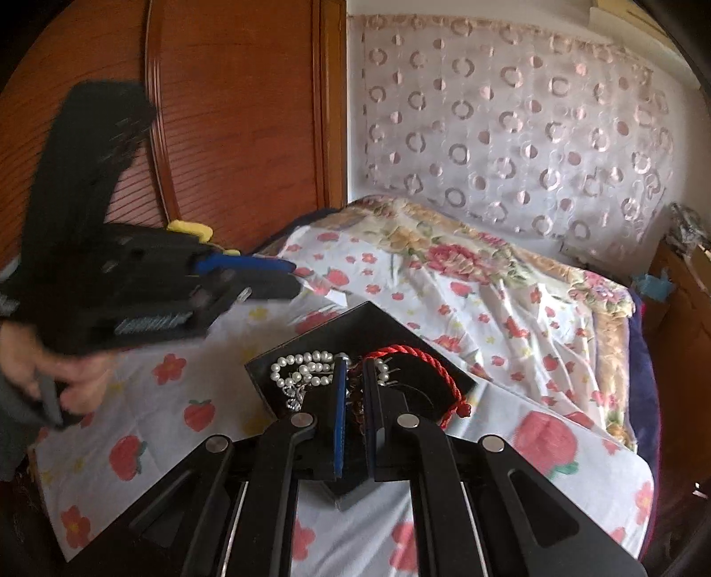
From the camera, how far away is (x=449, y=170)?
1664mm

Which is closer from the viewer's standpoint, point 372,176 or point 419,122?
point 419,122

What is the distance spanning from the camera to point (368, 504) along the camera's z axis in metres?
0.16

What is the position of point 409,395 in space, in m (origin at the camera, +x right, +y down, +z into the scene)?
(0.047, 0.080, 0.218)

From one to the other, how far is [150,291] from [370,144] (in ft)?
7.12

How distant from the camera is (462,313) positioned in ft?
2.32

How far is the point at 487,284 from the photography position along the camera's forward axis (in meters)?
0.81

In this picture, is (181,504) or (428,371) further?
(428,371)

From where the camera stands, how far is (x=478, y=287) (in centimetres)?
80.7

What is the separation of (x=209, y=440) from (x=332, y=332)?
0.583 ft

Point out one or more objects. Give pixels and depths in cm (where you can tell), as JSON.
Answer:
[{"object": "red cord bracelet", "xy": [427, 360]}, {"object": "white pearl necklace", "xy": [302, 369]}, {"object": "floral quilt", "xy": [467, 262], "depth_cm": 93.1}, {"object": "black jewelry box", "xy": [356, 329], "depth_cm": 25.5}, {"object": "wooden wardrobe", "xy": [222, 111], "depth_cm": 65.2}]

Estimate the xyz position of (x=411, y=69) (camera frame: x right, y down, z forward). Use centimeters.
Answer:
(39.1, -158.6, 134.4)

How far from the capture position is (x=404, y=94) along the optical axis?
1.50 m

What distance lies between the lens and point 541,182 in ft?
4.36

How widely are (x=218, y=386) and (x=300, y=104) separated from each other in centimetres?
109.1

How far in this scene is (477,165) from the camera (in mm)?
1532

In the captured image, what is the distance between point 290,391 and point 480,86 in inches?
75.73

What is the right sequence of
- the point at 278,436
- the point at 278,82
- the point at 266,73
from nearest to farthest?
the point at 278,436, the point at 266,73, the point at 278,82
